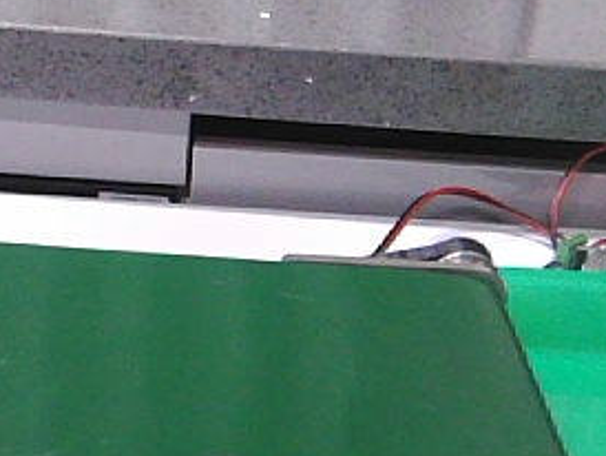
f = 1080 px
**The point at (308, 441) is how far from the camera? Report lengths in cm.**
29.6 cm.

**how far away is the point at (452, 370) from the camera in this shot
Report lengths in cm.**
33.0 cm.

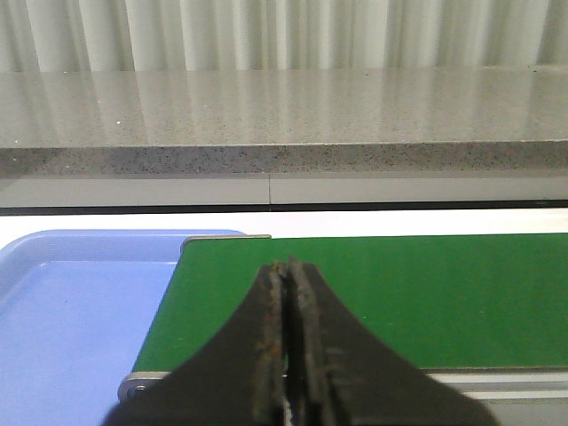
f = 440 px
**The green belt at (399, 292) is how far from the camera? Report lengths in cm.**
30.8 cm.

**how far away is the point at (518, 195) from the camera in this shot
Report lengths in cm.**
55.8 cm.

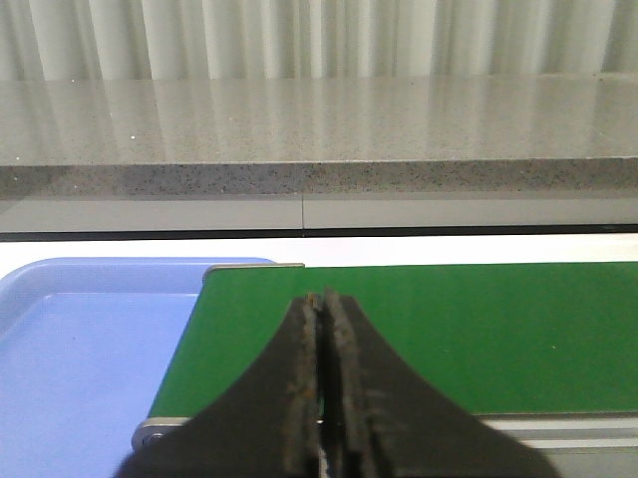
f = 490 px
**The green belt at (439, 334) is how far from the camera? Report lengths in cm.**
30.3 cm.

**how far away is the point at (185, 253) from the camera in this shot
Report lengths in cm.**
53.2 cm.

